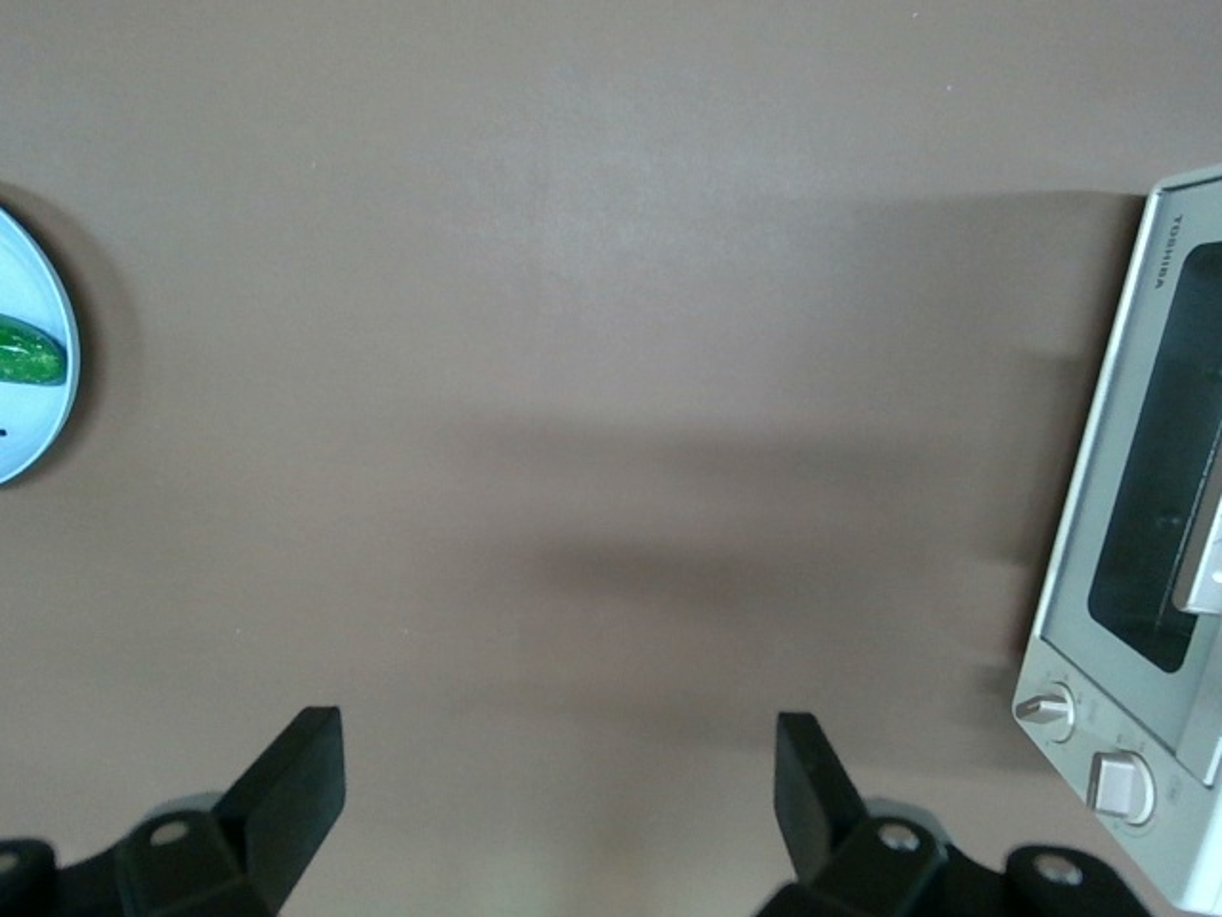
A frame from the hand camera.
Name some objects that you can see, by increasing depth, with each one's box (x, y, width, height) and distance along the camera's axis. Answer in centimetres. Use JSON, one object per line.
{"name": "white toaster oven", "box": [1014, 166, 208, 749], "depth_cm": 41.8}
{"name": "green cucumber", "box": [0, 315, 67, 71], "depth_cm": 50.0}
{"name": "light blue plate", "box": [0, 210, 80, 273], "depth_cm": 53.1}

